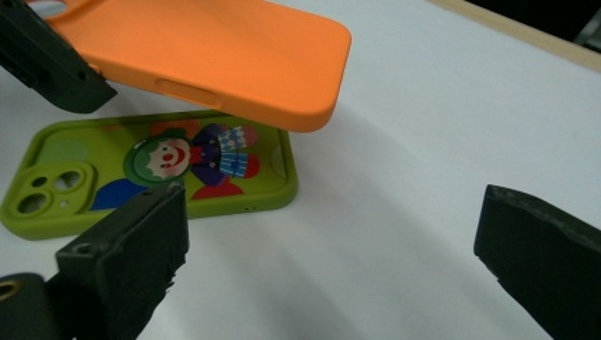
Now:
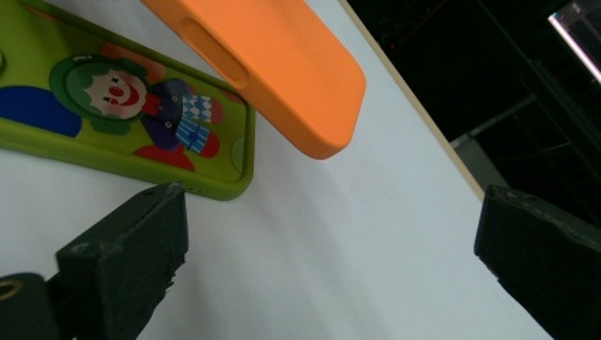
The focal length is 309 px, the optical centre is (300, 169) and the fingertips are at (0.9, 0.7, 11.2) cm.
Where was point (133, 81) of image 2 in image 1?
[178, 143]
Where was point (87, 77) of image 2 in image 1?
[146, 156]
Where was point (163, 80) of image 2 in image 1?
[199, 130]
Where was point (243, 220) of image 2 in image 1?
[299, 221]
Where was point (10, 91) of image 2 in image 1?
[104, 190]
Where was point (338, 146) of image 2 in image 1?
[323, 111]
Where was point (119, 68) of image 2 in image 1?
[165, 138]
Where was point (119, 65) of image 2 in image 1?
[165, 136]
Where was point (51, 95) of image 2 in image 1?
[127, 180]
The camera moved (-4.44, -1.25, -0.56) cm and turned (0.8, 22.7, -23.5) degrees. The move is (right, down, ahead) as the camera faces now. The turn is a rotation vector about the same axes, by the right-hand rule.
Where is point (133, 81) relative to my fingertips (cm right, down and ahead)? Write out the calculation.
Same point in image 1: (178, 143)
Lens distortion: small
Without the rotation = (178, 143) rotated by (-0.8, -22.7, 23.5) degrees = (33, 52)
Parallax in x = 33 - 133 = -100 px
Pixels from centre = 33 - 300 = -267 px
Depth = (focal length · move right - pixels from centre · move ahead) / parallax = (309 · (-4.44) - (-267) · (-0.56)) / (-100) = (-1371.96 - 149.52) / (-100) = -1521.48 / (-100) = 15.2 cm
Right of the camera = (x - centre x) · depth / focal length = (133 - 300) · 15.2 / 309 = -8.2 cm
Down from the camera = (y - centre y) · depth / focal length = (81 - 169) · 15.2 / 309 = -4.3 cm
Offset = (right, down, depth) - fingertips = (-8.2, -4.3, 15.2) - (0.9, 0.7, 11.2) = (-9.1, -5.0, 4.0) cm
If I closed now, would that point be between the fingertips? no
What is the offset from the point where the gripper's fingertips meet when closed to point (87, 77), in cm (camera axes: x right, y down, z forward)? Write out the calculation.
Same point in image 1: (146, 156)
Lens distortion: small
Without the rotation = (146, 156) rotated by (-0.8, -22.7, 23.5) degrees = (-25, 44)
Parallax in x = -25 - 87 = -112 px
Pixels from centre = -25 - 300 = -325 px
Depth = (focal length · move right - pixels from centre · move ahead) / parallax = (309 · (-4.44) - (-325) · (-0.56)) / (-112) = (-1371.96 - 182) / (-112) = -1553.96 / (-112) = 13.9 cm
Right of the camera = (x - centre x) · depth / focal length = (87 - 300) · 13.9 / 309 = -9.6 cm
Down from the camera = (y - centre y) · depth / focal length = (77 - 169) · 13.9 / 309 = -4.1 cm
Offset = (right, down, depth) - fingertips = (-9.6, -4.1, 13.9) - (0.9, 0.7, 11.2) = (-10.5, -4.8, 2.7) cm
If I closed now, would that point be between the fingertips? no
